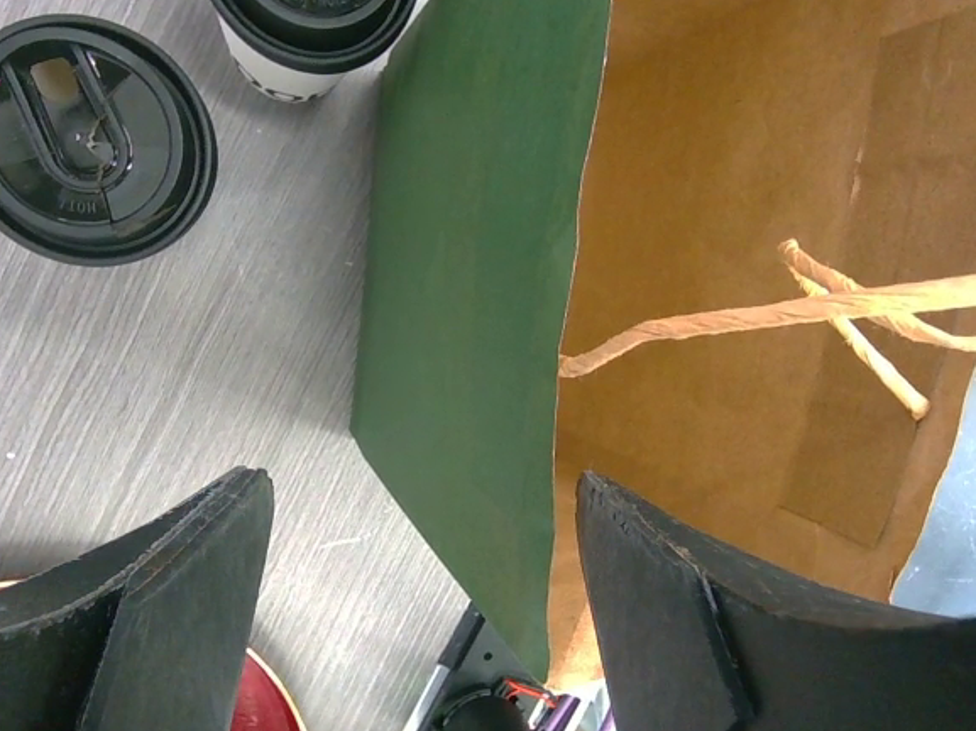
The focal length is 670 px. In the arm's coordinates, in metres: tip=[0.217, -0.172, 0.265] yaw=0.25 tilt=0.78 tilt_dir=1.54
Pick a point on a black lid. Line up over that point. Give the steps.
Black lid: at (83, 142)
Spot straight below the gripper: (312, 375)
Offset right in the picture ≈ -0.090 m
Offset up in the picture ≈ 0.097 m
Picture right, in the arm's axes = (cos(yaw), sin(yaw)) = (cos(0.25), sin(0.25)) = (0.969, 0.247)
Picture up, in the arm's axes = (-sin(yaw), cos(yaw)) = (-0.247, 0.969)
Move = offset right × picture right + offset up × picture up = -0.090 × (0.969, 0.247) + 0.097 × (-0.247, 0.969) = (-0.111, 0.072) m
New position = tip + move = (0.217, -0.172) + (-0.111, 0.072) = (0.106, -0.100) m
Distance to move = √((-0.111)² + 0.072²) = 0.132 m
Already lined up (within 0.02 m)? 0.132 ≥ 0.02, so no
